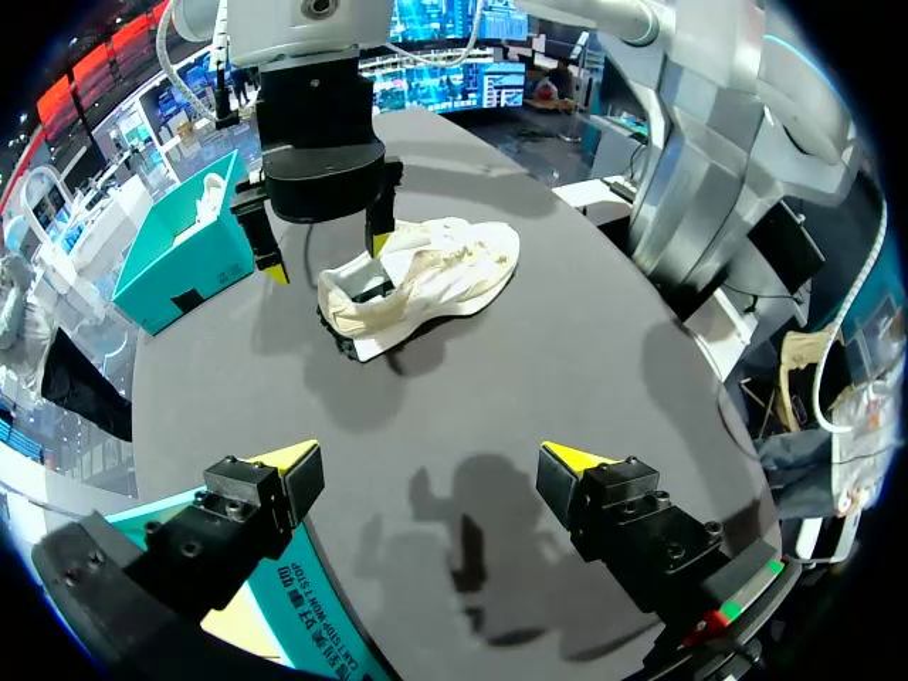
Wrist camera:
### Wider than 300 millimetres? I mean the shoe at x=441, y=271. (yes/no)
No.

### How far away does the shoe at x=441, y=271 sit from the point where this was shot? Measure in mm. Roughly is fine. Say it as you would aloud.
Three hundred thirty-nine millimetres.

